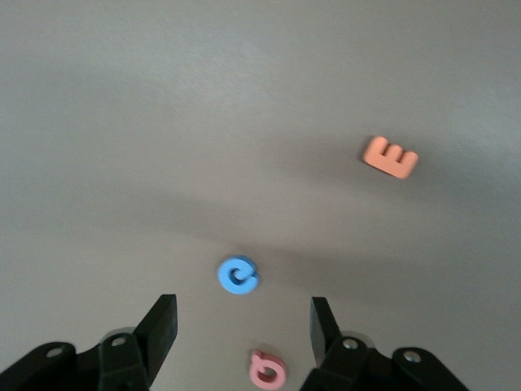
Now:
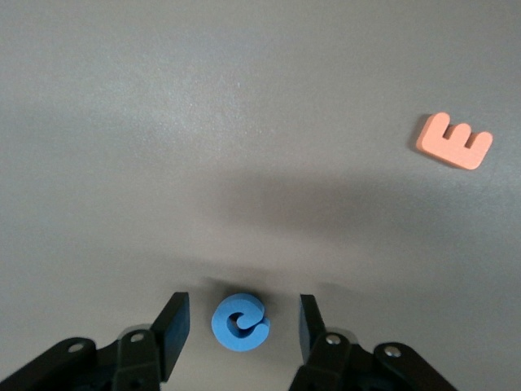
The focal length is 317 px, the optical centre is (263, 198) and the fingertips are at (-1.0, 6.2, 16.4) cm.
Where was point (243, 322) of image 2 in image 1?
[239, 275]
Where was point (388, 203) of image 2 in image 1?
[342, 198]
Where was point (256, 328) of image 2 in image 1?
[249, 280]
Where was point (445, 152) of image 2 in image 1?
[384, 165]
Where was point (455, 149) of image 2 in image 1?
[391, 163]
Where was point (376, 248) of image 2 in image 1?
[333, 229]
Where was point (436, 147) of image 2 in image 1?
[377, 161]
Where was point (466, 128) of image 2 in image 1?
[399, 148]
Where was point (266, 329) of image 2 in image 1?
[256, 280]
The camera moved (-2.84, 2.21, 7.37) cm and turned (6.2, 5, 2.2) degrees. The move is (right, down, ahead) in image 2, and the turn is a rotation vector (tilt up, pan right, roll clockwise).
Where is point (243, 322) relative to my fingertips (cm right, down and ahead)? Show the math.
Same point in image 1: (239, 275)
Lens distortion: small
Without the rotation = (239, 275) rotated by (-6.2, -5, -2.2) degrees = (213, 315)
Disparity in x = 213 − 243 = -30 px
Pixels from centre = 213 − 263 = -50 px
Depth = (focal length × move right − pixels from centre × move ahead) ÷ disparity = (317 × (-2.84) − (-50) × 7.37) ÷ (-30) = (-900.28 − (-368.5)) ÷ (-30) = -531.78 ÷ (-30) = 17.7 cm
Right of the camera = (x − centre x) × depth ÷ focal length = (243 − 263) × 17.7 ÷ 317 = -1.1 cm
Down from the camera = (y − centre y) × depth ÷ focal length = (322 − 198) × 17.7 ÷ 317 = 6.9 cm
Offset = (right, down, depth) − fingertips = (-1.1, 6.9, 17.7) − (-1.0, 6.2, 16.4) = (-0.1, 0.7, 1.3) cm
Would closing now pinch that exact spot? maybe
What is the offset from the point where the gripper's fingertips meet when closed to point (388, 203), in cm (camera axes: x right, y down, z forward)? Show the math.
Same point in image 1: (342, 198)
Lens distortion: small
Without the rotation = (342, 198) rotated by (-6.2, -5, -2.2) degrees = (314, 230)
Disparity in x = 314 − 388 = -74 px
Pixels from centre = 314 − 263 = 51 px
Depth = (focal length × move right − pixels from centre × move ahead) ÷ disparity = (317 × (-2.84) − 51 × 7.37) ÷ (-74) = (-900.28 − 375.87) ÷ (-74) = -1276.15 ÷ (-74) = 17.2 cm
Right of the camera = (x − centre x) × depth ÷ focal length = (388 − 263) × 17.2 ÷ 317 = 6.8 cm
Down from the camera = (y − centre y) × depth ÷ focal length = (203 − 198) × 17.2 ÷ 317 = 0.3 cm
Offset = (right, down, depth) − fingertips = (6.8, 0.3, 17.2) − (-1.0, 6.2, 16.4) = (7.8, -5.9, 0.8) cm
Would closing now pinch that exact spot? no
